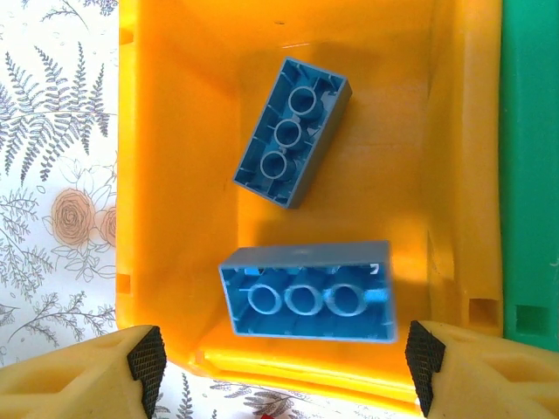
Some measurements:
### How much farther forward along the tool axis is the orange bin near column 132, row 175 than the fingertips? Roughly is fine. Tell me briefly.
5 cm or so.

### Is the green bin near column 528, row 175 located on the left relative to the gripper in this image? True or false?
false

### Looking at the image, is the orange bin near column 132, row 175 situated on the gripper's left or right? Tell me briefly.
Pretty sure it's left.

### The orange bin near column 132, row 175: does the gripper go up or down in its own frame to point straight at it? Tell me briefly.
You'd move up.

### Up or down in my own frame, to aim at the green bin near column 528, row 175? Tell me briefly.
Up, in its own frame.

